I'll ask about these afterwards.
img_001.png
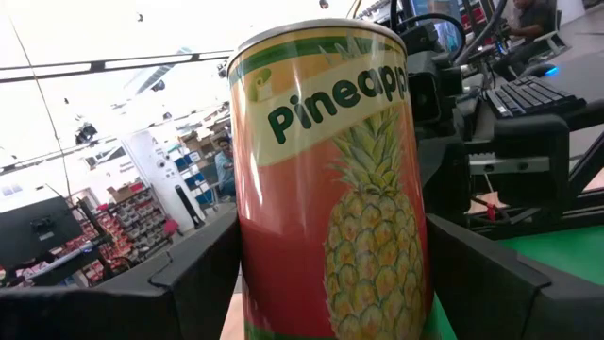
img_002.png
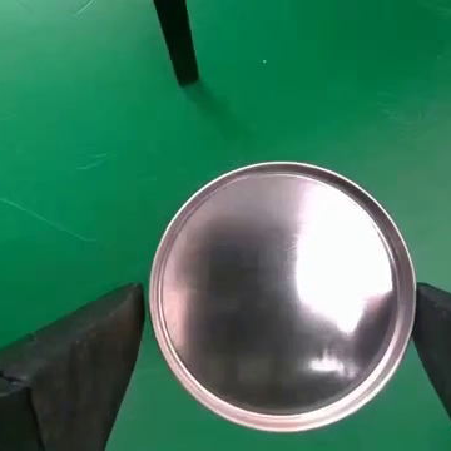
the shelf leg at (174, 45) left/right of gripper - left
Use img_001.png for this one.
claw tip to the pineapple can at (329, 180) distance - 3.4 centimetres
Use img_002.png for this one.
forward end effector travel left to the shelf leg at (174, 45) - 12.0 centimetres
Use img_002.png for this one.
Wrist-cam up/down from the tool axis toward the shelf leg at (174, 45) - up
